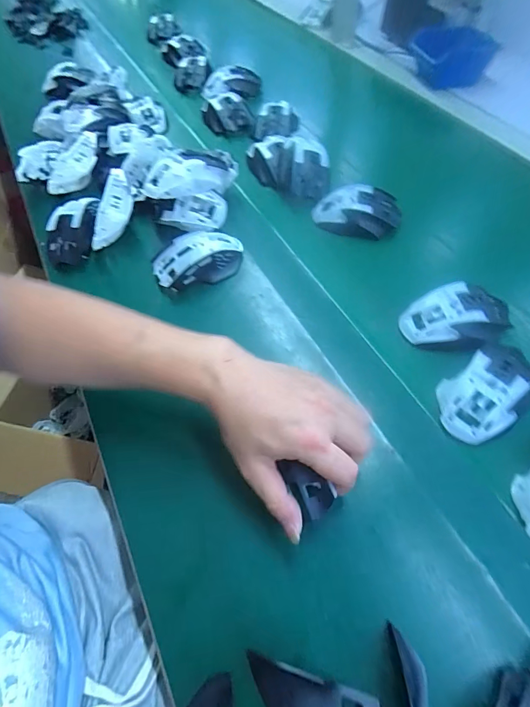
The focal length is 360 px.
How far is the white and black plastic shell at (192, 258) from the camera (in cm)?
46.1
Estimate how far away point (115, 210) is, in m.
0.463
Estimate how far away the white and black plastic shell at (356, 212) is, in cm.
50.5
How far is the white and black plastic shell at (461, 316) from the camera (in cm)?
39.8
